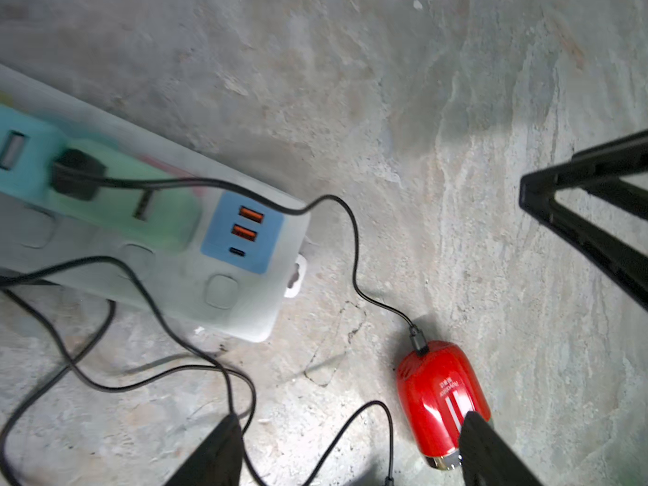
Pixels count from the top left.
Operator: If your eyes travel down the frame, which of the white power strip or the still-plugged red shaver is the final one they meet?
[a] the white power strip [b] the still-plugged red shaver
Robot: b
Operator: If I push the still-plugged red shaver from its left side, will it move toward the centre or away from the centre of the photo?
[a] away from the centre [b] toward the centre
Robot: a
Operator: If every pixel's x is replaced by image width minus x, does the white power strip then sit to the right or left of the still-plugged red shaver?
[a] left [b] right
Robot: b
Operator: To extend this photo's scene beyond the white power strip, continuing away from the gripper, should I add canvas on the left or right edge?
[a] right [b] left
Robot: b
